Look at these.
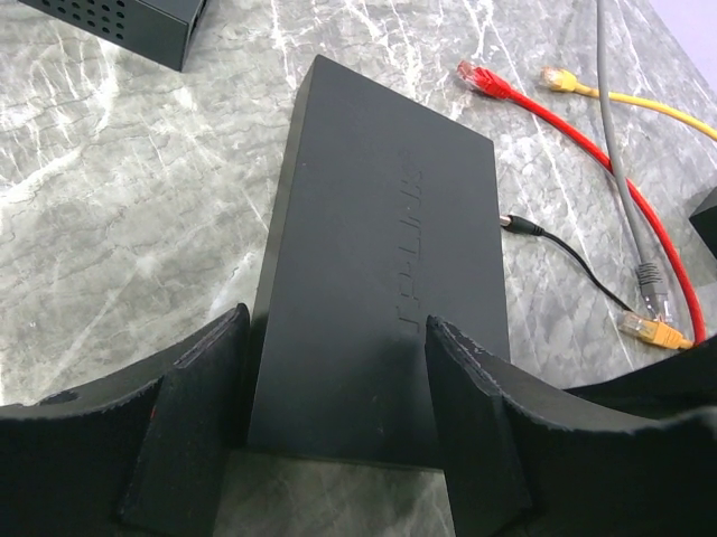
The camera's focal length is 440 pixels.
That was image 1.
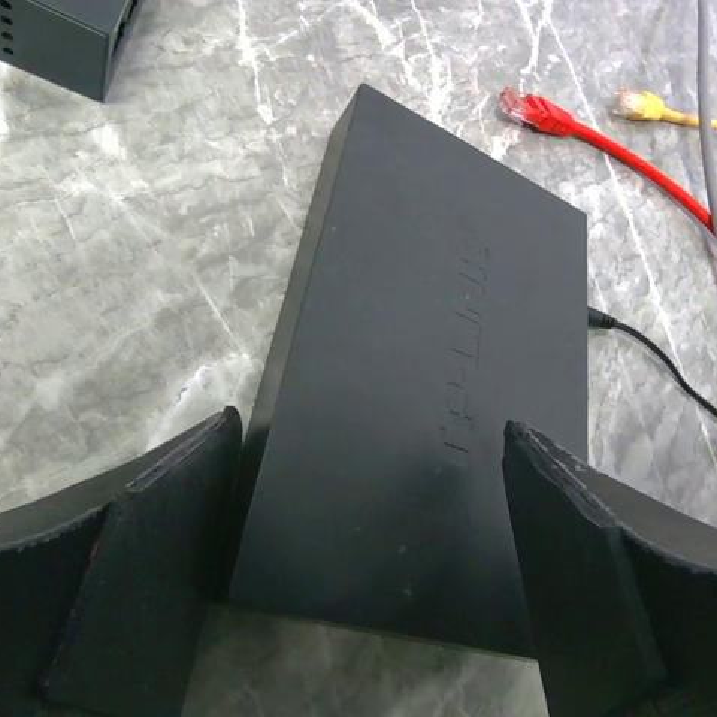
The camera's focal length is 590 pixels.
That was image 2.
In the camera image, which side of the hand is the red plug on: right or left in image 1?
right
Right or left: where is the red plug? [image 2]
right
